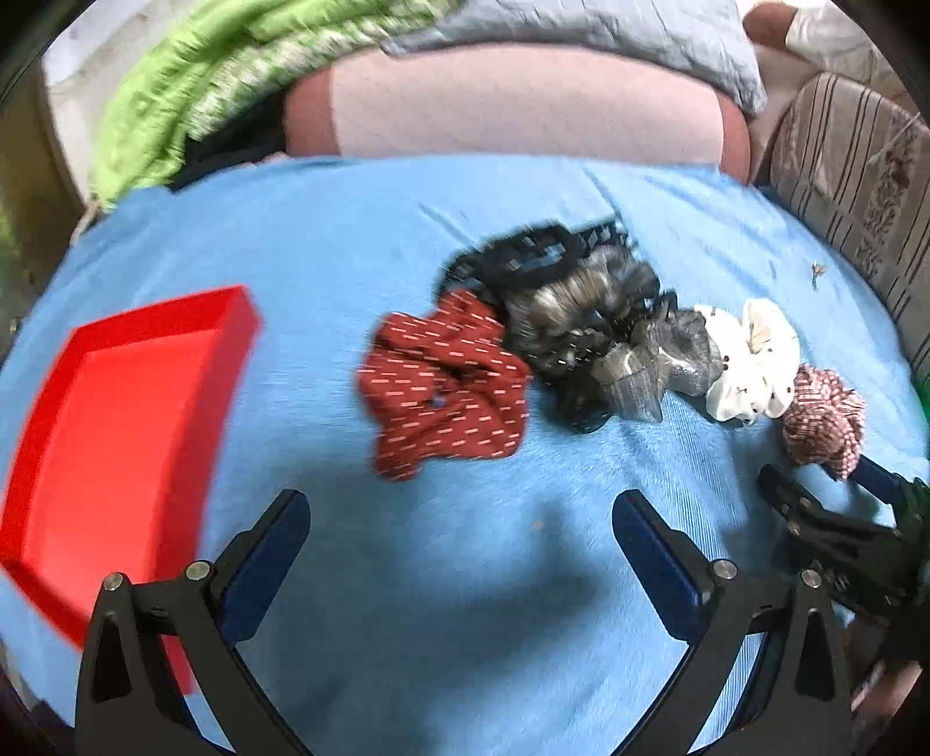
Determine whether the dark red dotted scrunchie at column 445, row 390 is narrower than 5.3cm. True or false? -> False
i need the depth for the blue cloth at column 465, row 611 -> 11.9cm
